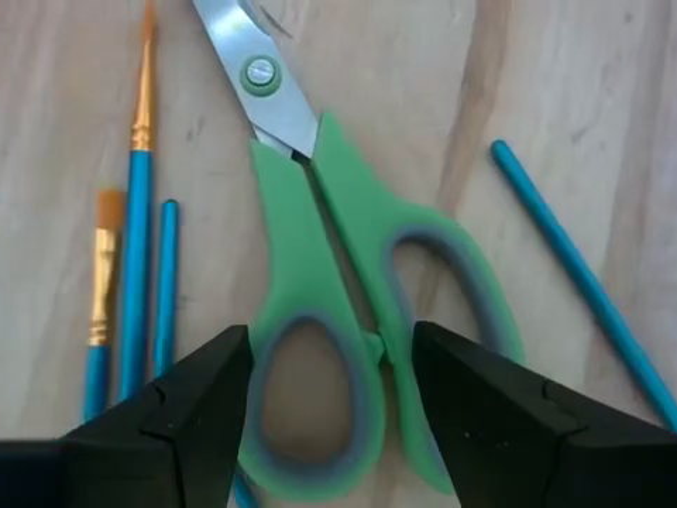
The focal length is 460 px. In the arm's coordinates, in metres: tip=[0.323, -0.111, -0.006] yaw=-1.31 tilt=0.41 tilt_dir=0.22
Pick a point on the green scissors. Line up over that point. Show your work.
Green scissors: at (351, 325)
Going straight down, the gripper lands at: (326, 337)
Error right in the image ~ 0.006 m
Error up in the image ~ 0.004 m
Image right, in the arm's axes = (cos(yaw), sin(yaw)) = (cos(-1.31), sin(-1.31)) = (0.258, -0.966)
Image up, in the arm's axes = (-sin(yaw), cos(yaw)) = (0.966, 0.258)
Move = error right * image right + error up * image up = 0.006 * (0.258, -0.966) + 0.004 * (0.966, 0.258) = (0.005, -0.005) m
Goal = tip + move = (0.323, -0.111) + (0.005, -0.005) = (0.328, -0.116) m
Length of the move = sqrt(0.005**2 + (-0.005)**2) = 0.007 m
Already lined up (within 0.02 m)? 0.007 < 0.02, so yes
